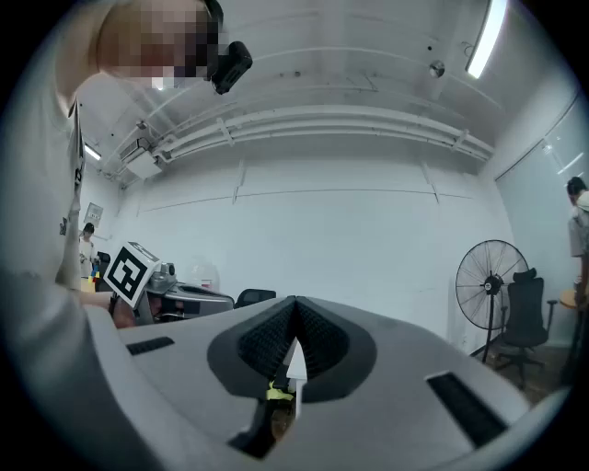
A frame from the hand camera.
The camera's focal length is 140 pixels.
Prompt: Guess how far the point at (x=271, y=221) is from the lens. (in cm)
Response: Approximately 145 cm.

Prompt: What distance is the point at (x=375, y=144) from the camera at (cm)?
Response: Approximately 160 cm.

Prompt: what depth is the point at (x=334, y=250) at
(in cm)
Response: Approximately 126 cm.

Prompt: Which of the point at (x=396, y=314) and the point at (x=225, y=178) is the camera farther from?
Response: The point at (x=225, y=178).

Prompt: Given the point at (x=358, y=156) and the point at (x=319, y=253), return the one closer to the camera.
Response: The point at (x=319, y=253).

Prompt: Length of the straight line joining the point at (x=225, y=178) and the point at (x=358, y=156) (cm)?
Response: Approximately 180 cm.

